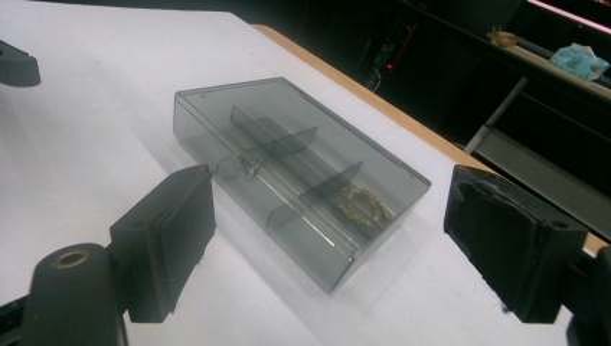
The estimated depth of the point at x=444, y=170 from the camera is 383mm.
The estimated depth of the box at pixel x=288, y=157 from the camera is 300mm.
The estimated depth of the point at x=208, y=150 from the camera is 238mm.
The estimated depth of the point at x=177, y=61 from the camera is 386mm.
